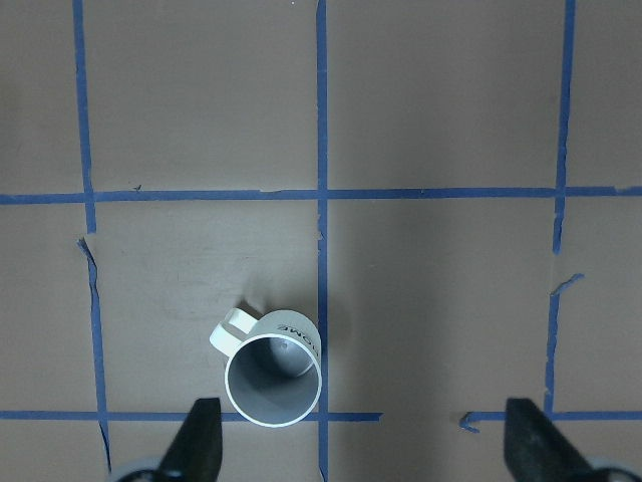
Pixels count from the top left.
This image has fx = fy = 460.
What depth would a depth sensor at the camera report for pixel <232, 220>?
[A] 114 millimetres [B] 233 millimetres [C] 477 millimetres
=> [C]
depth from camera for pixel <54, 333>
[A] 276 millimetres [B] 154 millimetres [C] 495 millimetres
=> [C]
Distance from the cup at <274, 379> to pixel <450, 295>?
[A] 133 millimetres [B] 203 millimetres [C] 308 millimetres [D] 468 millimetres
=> [B]
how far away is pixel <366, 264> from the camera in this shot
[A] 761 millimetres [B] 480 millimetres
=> [B]
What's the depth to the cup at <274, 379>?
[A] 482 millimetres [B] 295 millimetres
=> [A]
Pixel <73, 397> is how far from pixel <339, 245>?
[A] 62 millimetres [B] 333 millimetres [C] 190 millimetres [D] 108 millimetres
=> [B]
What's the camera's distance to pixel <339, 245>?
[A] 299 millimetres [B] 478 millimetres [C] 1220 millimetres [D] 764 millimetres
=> [B]
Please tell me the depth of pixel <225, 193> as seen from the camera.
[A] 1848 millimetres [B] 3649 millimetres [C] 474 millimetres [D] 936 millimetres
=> [C]
